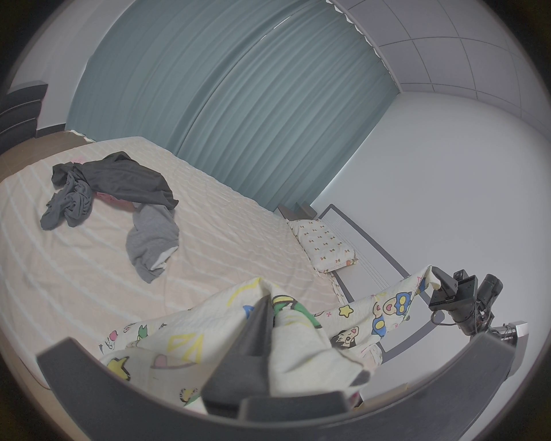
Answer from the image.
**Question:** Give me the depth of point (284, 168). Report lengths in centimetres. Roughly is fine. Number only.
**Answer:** 165

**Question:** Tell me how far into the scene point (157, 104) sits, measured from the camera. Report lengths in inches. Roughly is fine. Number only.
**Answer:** 37

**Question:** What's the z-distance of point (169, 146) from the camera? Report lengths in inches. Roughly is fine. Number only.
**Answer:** 46

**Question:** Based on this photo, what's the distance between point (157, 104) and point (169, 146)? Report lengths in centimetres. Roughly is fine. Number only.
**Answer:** 45

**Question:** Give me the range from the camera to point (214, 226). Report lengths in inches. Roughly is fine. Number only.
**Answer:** 27

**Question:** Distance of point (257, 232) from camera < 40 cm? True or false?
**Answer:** False

